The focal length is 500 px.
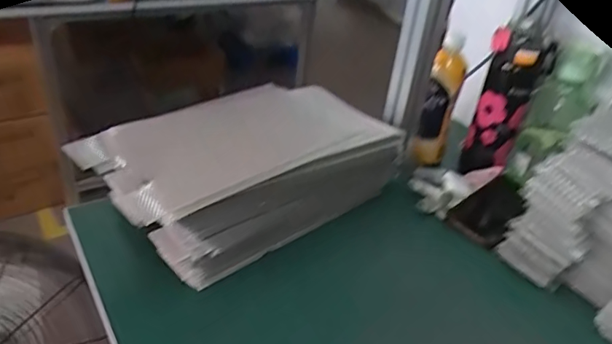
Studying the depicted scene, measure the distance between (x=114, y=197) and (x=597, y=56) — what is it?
0.732 metres

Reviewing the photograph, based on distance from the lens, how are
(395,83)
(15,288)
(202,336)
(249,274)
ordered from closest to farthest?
1. (202,336)
2. (249,274)
3. (395,83)
4. (15,288)

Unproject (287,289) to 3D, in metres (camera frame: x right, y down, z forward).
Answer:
(-0.022, 0.141, 0.599)

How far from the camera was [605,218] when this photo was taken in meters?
0.550

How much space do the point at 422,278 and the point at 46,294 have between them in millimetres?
642

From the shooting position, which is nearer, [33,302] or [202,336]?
[202,336]

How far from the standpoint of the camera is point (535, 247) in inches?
23.96

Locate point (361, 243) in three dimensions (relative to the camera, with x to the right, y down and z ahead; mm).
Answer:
(74, 95, 670)

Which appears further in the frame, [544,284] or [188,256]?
[544,284]

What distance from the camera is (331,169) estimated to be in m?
0.647

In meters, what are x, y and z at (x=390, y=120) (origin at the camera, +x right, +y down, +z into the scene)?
(0.133, -0.081, 0.786)

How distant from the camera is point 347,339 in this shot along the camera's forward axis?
1.970 feet

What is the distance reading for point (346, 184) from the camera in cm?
68.9

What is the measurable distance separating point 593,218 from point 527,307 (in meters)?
0.154

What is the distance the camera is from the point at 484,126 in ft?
2.589

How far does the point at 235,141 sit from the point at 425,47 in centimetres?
34.1

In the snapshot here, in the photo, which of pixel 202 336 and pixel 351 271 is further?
pixel 351 271

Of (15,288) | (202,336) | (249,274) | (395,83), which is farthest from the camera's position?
(15,288)

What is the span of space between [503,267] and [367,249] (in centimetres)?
18.8

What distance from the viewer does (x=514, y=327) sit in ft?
2.080

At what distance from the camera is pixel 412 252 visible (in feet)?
2.219

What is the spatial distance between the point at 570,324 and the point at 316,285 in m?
0.323

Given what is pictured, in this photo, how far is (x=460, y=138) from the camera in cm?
87.7
